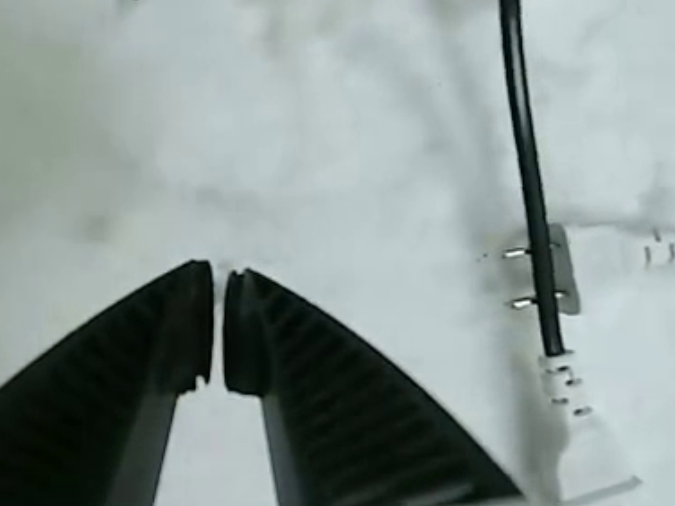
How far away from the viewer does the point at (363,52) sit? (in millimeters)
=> The camera sees the point at (363,52) at a depth of 220 millimeters.
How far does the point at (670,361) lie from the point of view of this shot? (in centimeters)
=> Looking through the camera, the point at (670,361) is about 22.6 centimeters away.
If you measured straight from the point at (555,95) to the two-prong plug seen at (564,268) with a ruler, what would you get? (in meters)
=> A straight line from the point at (555,95) to the two-prong plug seen at (564,268) would be 0.047 meters long.
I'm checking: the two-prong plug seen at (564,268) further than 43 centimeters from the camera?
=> no
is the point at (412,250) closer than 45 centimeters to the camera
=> yes
